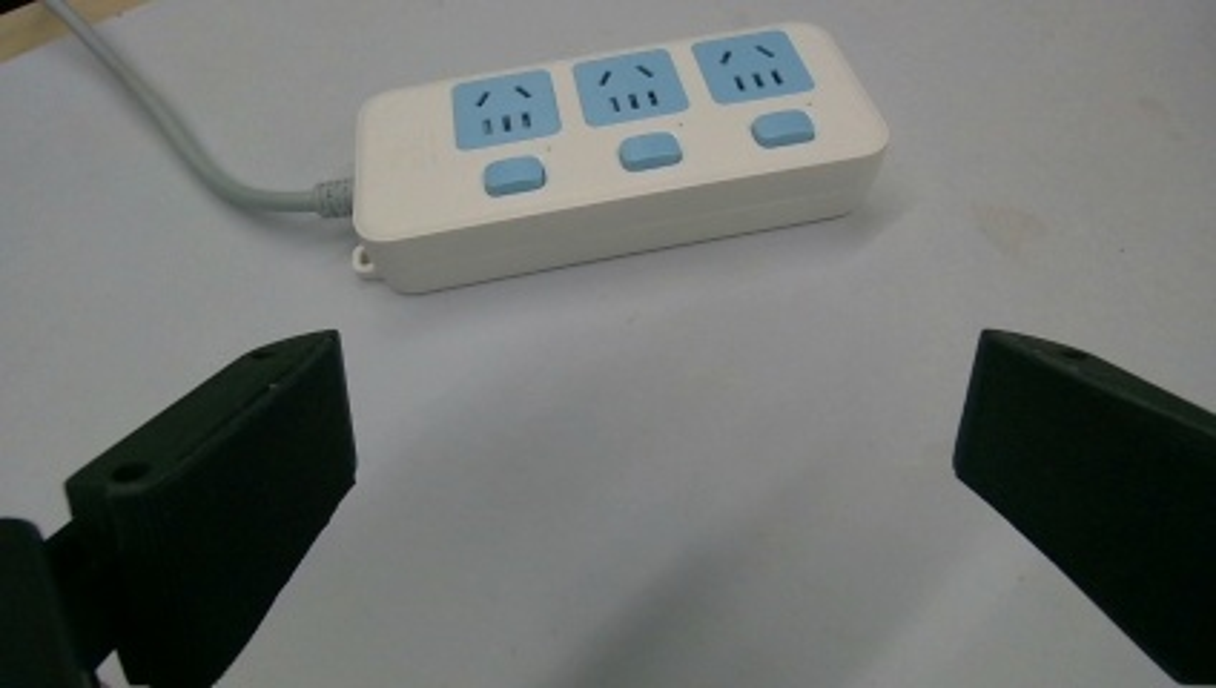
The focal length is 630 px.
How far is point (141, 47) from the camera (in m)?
0.290
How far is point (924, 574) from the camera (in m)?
0.151
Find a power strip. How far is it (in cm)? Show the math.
Position in the image: (600, 156)
Opposite edges: (357, 201), (873, 106)
Apparent size = √((873 − 357)² + (201 − 106)²) = 525 px
Physical size ≈ 16.5 cm
Distance from the camera = focal length × physical size ÷ apparent size = 630 × 16.5 ÷ 525 = 19.8 cm
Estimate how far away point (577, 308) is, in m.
0.199
